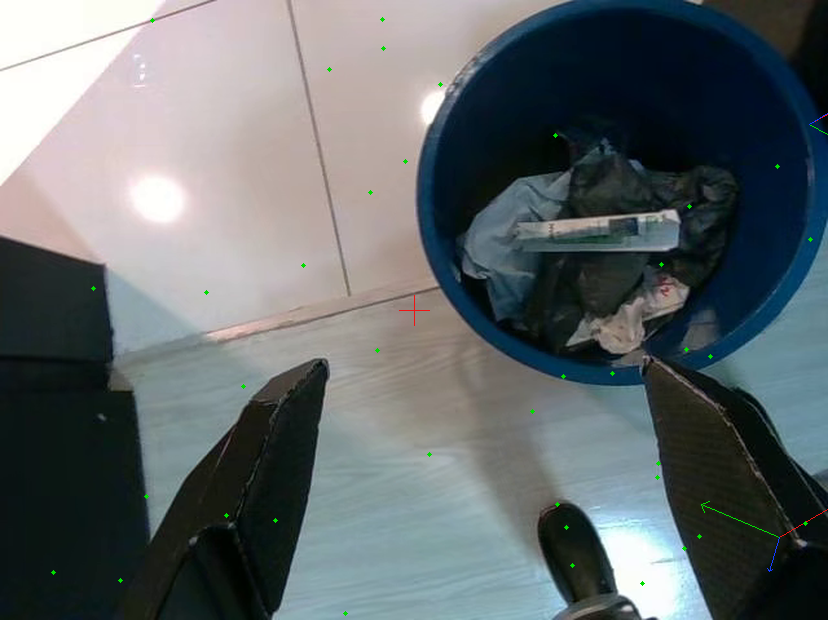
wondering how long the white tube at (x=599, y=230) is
roughly 139 mm

